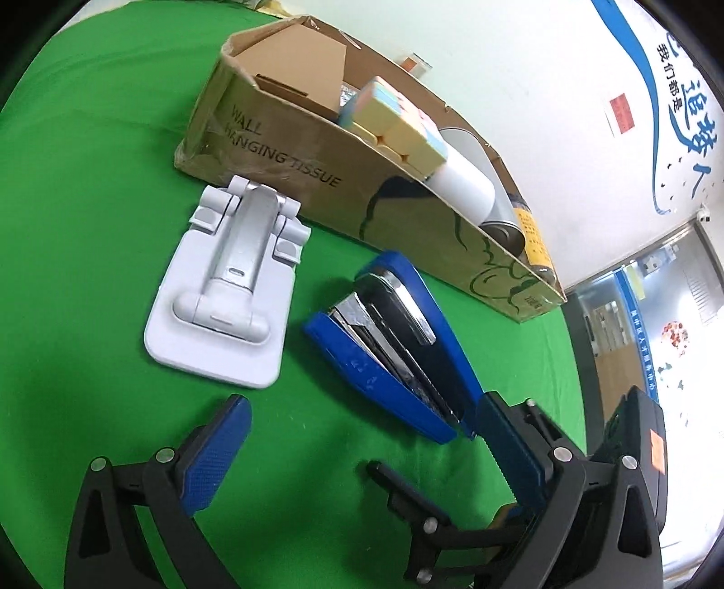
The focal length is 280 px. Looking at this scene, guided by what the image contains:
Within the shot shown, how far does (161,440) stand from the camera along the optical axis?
0.280ft

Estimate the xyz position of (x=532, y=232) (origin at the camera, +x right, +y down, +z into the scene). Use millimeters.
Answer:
(199, -95, 274)

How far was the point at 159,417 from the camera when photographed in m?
0.088

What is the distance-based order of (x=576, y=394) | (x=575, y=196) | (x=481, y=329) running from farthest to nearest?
(x=575, y=196)
(x=576, y=394)
(x=481, y=329)

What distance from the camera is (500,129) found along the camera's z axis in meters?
0.897

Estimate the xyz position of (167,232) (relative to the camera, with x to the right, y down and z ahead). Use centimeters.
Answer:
(-10.1, -4.2, 11.4)

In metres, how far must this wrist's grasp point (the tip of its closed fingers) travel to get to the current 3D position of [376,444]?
0.046

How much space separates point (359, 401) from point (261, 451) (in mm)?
64

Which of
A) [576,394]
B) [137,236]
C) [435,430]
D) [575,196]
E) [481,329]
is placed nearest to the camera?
[137,236]

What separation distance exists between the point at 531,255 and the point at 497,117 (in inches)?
39.99

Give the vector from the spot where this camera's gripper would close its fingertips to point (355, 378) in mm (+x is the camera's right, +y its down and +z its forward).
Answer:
(-3, -3, 4)

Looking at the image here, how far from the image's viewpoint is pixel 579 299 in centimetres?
211.8

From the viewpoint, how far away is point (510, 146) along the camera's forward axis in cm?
97.5

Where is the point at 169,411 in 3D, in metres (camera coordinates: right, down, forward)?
(-0.082, 0.042, 0.093)

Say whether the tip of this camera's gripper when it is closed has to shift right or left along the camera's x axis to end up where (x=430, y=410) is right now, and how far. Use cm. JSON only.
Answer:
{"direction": "right", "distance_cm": 3.9}

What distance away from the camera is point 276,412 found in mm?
123

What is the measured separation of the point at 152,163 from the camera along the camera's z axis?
4.55 inches

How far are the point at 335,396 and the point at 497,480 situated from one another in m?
0.191

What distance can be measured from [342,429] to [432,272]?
0.530ft

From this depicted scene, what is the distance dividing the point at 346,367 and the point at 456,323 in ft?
0.478

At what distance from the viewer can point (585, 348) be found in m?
1.979

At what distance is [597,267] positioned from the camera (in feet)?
6.068

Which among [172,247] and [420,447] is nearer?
[172,247]

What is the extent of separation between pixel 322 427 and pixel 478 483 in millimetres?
157

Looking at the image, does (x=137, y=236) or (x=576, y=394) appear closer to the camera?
(x=137, y=236)

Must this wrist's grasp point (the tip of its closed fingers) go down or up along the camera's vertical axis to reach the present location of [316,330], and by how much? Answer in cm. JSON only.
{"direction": "up", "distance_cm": 2.7}
